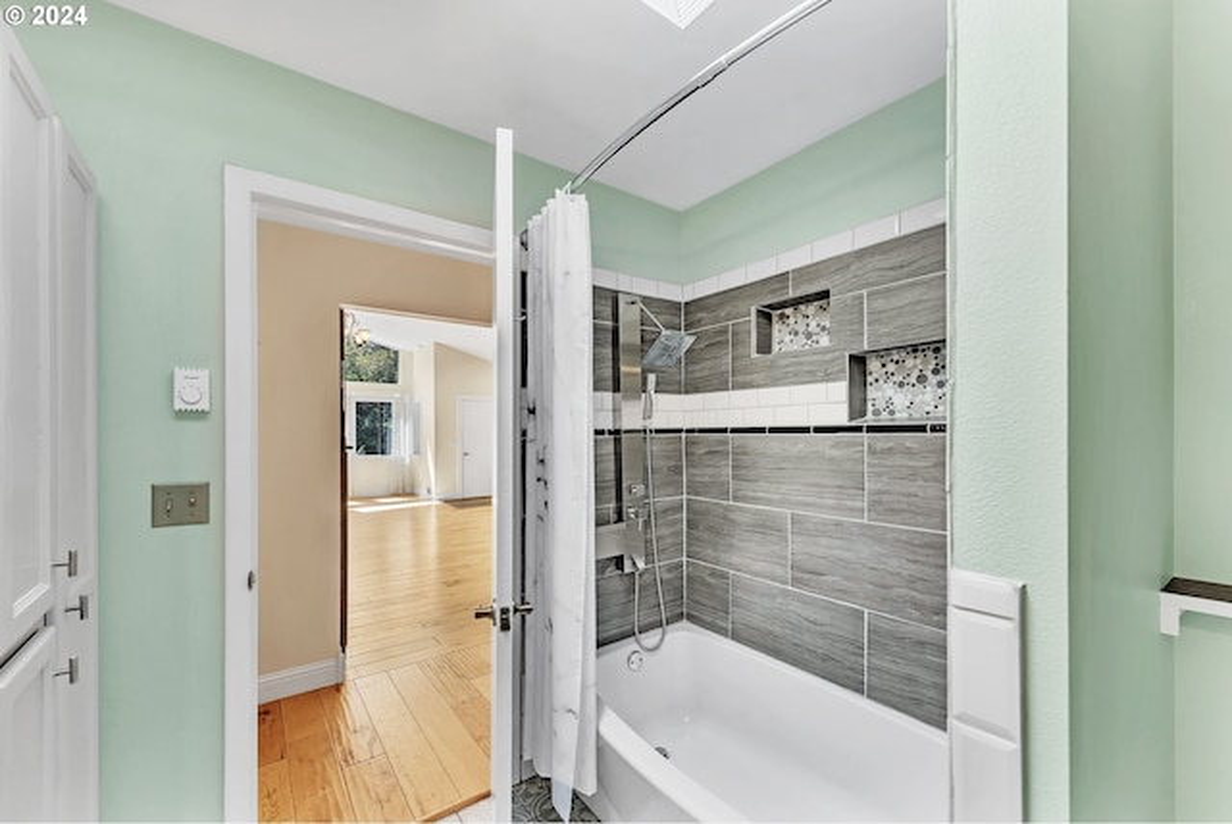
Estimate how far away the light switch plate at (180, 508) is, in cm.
128.8
